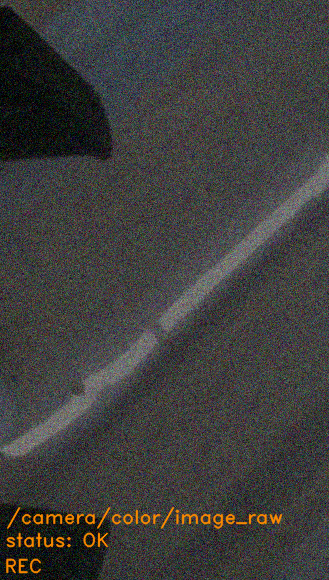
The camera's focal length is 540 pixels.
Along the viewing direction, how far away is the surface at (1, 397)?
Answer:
6.9 inches
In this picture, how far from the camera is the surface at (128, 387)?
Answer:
9.7 inches
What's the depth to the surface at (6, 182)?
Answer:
8.9 inches
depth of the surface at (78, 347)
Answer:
9.4 inches
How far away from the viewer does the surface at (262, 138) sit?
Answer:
10.1 inches
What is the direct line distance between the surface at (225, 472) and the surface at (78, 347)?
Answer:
3.6 inches
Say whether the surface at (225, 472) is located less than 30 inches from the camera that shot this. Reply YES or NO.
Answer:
YES
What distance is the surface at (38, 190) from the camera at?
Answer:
9.1 inches
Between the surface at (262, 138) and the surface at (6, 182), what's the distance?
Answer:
4.7 inches
